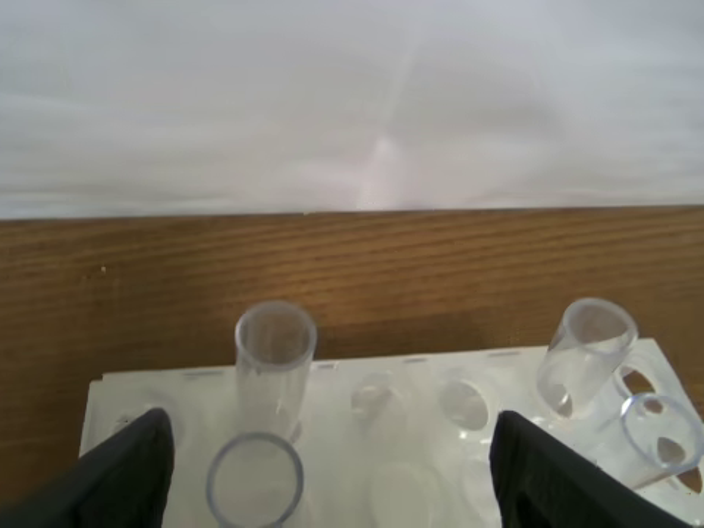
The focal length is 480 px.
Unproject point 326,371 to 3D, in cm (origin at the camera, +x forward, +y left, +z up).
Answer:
(13.7, 0.8, -3.1)

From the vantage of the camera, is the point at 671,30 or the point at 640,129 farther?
the point at 640,129

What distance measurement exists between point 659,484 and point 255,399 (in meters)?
0.116

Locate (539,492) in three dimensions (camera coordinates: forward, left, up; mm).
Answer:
(70, -27, -33)

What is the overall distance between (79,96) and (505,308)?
0.248 m

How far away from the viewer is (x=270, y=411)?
124 mm

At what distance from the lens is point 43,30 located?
182 mm

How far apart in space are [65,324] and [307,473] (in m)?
0.164

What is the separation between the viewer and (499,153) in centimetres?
29.5

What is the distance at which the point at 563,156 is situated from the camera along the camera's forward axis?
311 mm

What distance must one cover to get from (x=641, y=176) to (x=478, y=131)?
15.1 centimetres

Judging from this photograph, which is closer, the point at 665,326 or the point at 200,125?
the point at 200,125

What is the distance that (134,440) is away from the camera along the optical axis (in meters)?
0.081

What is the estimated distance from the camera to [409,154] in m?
0.280

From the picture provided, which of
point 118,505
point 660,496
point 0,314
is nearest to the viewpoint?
point 118,505

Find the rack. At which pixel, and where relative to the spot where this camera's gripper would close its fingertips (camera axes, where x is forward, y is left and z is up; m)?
(338, 385), offset (0.039, 0.000, 0.002)

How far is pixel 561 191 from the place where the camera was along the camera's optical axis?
0.337m

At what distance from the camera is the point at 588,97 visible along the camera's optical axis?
0.904 feet
